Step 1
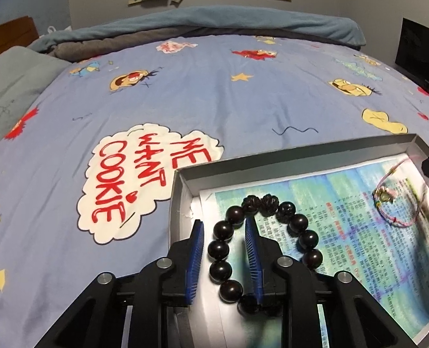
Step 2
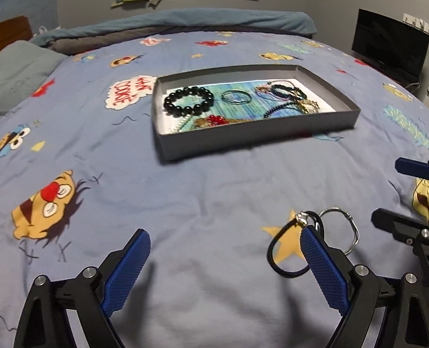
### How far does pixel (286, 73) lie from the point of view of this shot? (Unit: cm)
36.5

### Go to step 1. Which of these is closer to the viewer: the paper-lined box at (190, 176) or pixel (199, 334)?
pixel (199, 334)

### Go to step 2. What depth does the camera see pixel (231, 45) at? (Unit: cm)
63.4

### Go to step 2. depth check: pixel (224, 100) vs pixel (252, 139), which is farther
pixel (224, 100)

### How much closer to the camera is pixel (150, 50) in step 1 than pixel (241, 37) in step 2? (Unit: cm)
22.5

